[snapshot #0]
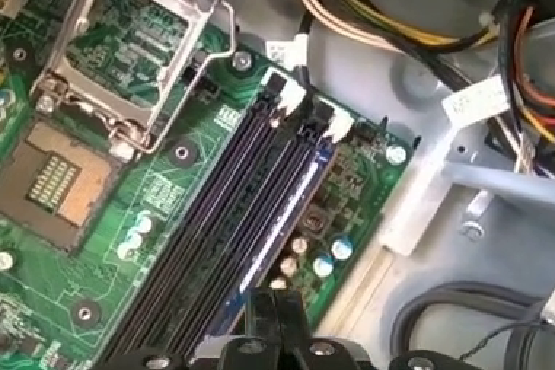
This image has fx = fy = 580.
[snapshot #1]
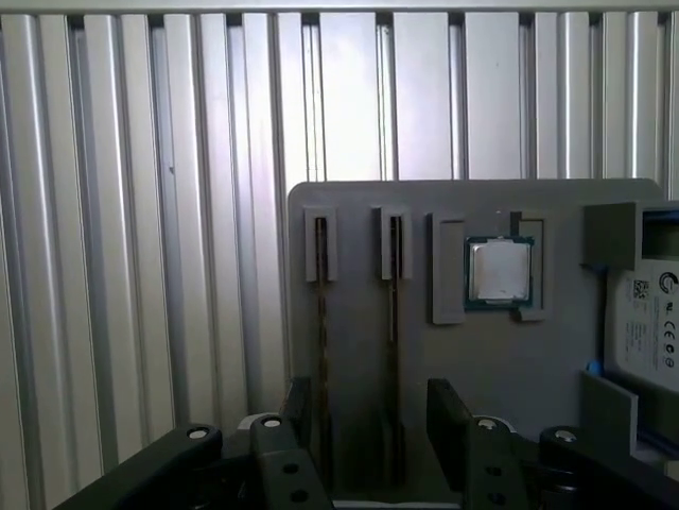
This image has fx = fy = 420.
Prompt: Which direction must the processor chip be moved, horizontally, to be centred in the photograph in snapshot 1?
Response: left

